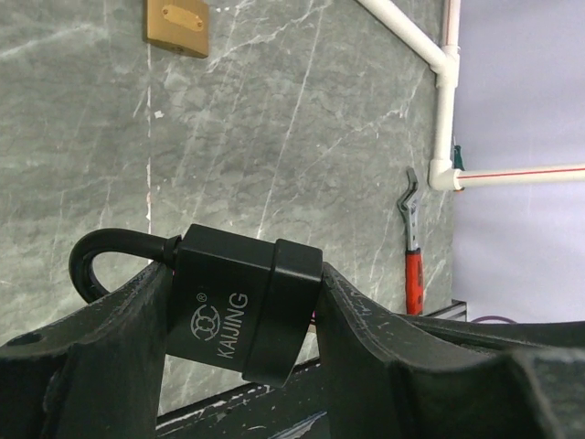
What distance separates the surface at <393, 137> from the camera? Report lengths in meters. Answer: 0.587 m.
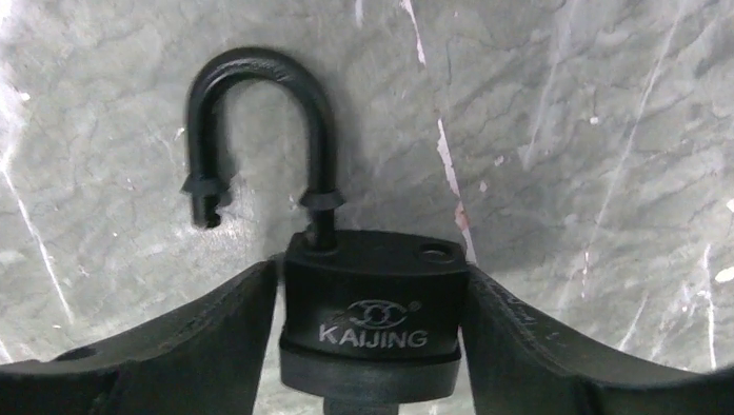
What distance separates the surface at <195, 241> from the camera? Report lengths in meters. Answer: 0.148 m.
